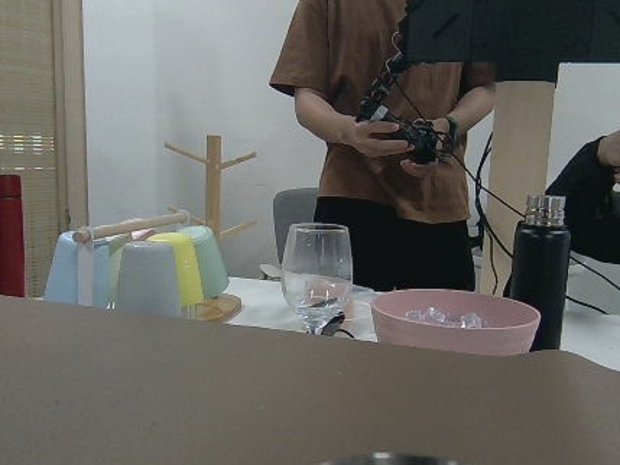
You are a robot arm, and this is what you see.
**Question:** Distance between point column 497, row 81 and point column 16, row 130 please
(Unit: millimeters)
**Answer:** Straight line: 1314 millimeters.

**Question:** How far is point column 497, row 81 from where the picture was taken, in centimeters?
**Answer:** It's about 114.1 centimeters away.

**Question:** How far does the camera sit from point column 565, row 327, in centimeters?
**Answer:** It's 109.0 centimeters away.

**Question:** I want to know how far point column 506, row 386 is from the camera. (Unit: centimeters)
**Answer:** Its depth is about 50.5 centimeters.

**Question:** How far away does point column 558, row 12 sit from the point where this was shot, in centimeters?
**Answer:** It's roughly 109.1 centimeters from the lens.

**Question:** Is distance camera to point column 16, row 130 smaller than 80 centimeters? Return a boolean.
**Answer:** false

